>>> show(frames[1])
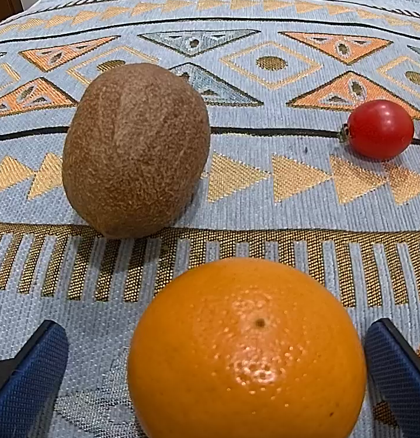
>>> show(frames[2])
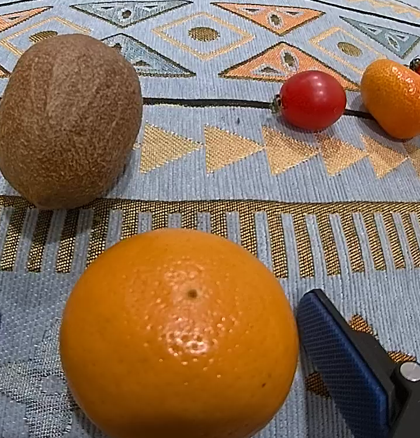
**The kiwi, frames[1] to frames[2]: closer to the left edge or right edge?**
Left edge.

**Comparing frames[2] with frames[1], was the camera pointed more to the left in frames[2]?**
No.

